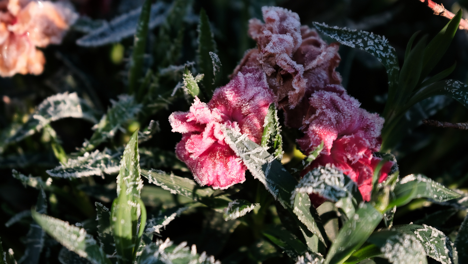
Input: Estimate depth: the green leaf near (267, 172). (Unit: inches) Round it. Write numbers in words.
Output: five inches
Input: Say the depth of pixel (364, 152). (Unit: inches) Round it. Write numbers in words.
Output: five inches
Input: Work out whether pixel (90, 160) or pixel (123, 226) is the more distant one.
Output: pixel (90, 160)
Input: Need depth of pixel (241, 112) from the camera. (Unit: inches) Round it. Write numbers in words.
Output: five inches
